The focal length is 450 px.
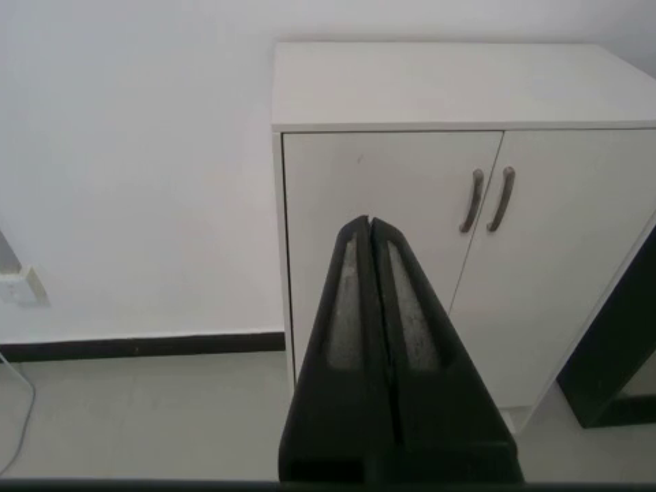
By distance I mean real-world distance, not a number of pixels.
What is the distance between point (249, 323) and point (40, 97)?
1.952 ft

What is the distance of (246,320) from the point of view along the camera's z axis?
1.04 metres

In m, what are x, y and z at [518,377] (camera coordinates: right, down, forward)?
(0.343, 0.237, 0.807)

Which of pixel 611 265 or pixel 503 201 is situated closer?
pixel 503 201

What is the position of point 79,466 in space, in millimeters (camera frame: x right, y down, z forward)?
(-498, 443, 904)

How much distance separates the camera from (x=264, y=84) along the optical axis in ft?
2.21

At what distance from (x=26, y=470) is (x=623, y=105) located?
115.6 cm

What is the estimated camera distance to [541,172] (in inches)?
19.88

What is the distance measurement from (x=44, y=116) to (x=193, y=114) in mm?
224

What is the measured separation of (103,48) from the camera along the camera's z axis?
638 mm

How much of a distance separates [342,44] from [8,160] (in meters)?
0.56

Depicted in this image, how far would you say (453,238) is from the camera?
0.56 metres

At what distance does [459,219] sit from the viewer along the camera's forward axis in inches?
21.21

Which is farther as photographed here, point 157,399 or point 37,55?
point 157,399

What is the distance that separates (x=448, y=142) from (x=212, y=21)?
0.38 metres

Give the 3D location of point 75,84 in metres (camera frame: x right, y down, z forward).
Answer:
(-0.369, -0.237, 0.666)

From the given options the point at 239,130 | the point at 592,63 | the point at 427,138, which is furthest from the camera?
the point at 239,130

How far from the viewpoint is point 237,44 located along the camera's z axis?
0.65m

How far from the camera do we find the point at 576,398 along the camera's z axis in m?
0.98

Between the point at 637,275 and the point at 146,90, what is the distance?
2.852ft

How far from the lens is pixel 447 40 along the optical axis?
2.173 feet

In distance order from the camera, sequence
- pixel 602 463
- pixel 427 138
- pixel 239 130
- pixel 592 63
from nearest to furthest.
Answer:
pixel 427 138 → pixel 592 63 → pixel 239 130 → pixel 602 463

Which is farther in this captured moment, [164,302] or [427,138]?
[164,302]
